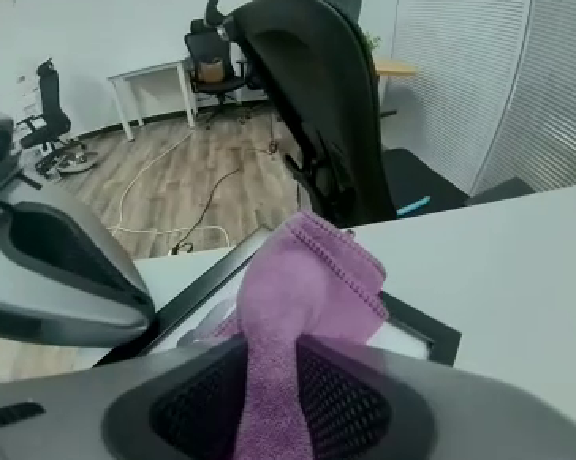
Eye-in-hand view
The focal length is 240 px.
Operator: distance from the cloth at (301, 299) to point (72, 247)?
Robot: 0.124m
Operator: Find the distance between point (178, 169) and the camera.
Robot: 1.849m
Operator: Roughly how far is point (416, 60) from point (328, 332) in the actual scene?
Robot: 2.156m
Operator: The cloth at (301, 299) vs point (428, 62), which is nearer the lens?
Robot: The cloth at (301, 299)
